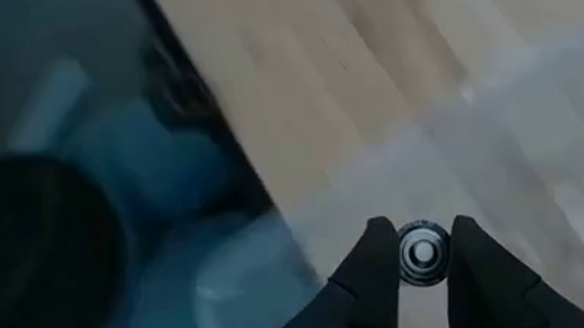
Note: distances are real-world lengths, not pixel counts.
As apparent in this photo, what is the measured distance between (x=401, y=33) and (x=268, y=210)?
7.41 inches

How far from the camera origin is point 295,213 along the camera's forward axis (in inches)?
16.52

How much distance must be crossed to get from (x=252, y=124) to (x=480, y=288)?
377mm

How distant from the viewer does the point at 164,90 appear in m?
0.43

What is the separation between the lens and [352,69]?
381 millimetres

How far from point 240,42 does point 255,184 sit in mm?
126

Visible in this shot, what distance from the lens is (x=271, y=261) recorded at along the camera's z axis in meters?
0.44

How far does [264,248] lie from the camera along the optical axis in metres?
0.44

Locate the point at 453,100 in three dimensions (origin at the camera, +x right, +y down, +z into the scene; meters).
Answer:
(0.117, -0.046, 0.337)

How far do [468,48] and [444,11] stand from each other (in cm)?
3.3

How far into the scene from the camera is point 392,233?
0.300ft

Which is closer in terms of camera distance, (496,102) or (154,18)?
(496,102)

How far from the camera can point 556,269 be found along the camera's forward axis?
30.5 cm

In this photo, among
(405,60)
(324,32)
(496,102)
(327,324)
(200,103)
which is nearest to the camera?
(327,324)

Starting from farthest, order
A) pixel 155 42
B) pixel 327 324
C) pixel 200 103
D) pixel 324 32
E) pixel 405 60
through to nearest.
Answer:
pixel 155 42 → pixel 200 103 → pixel 324 32 → pixel 405 60 → pixel 327 324

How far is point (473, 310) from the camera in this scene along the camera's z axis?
0.246 feet

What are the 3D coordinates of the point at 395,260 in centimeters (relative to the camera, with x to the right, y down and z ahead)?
(1.8, 1.6, 8.1)

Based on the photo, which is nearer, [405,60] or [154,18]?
[405,60]

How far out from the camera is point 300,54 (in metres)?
0.41

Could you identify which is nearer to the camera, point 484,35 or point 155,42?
point 484,35

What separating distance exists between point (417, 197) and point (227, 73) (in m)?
0.21

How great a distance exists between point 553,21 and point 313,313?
0.31m

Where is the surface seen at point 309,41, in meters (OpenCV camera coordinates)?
(0.015, -0.102, 0.402)
